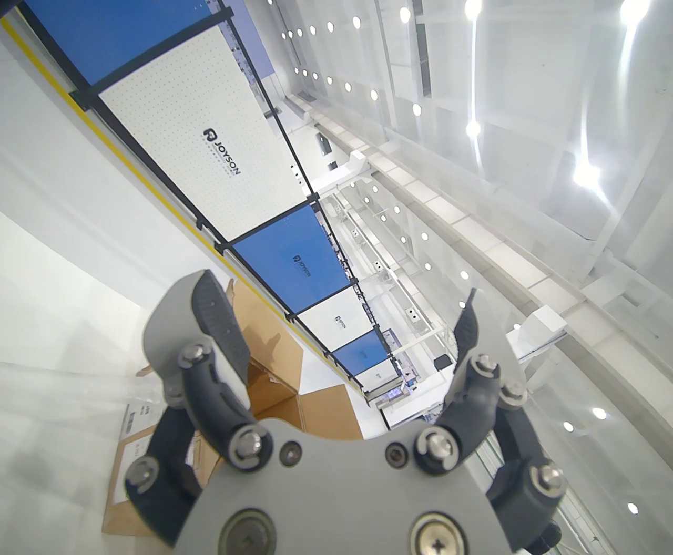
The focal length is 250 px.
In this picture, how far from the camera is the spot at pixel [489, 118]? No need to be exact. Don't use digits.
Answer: Four hundred eighty-four centimetres
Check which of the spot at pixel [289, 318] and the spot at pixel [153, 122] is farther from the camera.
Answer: The spot at pixel [289, 318]
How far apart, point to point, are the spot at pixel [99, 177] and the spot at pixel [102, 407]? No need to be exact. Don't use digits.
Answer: One hundred seventy-one centimetres
